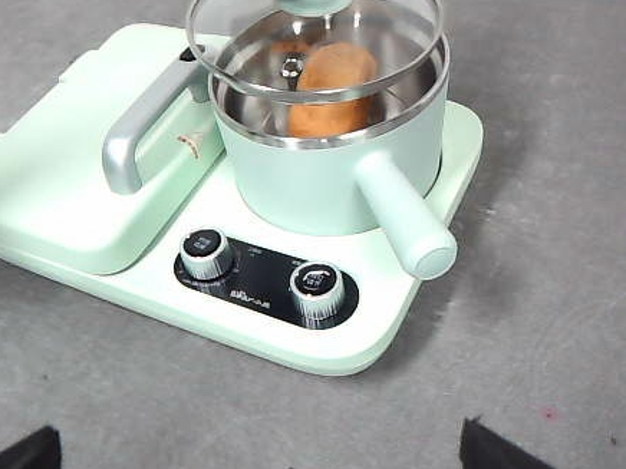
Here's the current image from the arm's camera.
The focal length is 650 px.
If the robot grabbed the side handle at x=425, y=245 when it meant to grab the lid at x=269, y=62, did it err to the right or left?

right

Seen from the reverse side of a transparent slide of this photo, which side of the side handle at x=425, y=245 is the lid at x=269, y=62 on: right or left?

right

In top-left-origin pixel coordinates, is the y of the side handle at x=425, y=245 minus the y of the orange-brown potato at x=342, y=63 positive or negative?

positive

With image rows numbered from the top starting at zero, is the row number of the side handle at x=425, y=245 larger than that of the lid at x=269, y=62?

yes

